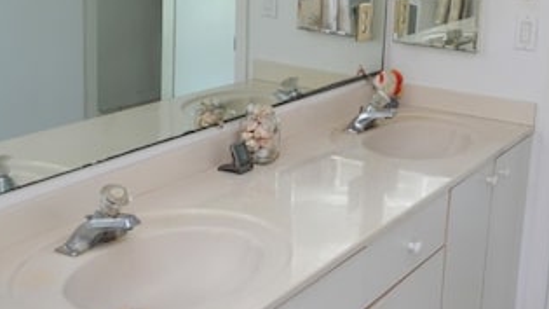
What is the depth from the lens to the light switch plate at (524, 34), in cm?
268.8
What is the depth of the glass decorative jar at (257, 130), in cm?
208.6
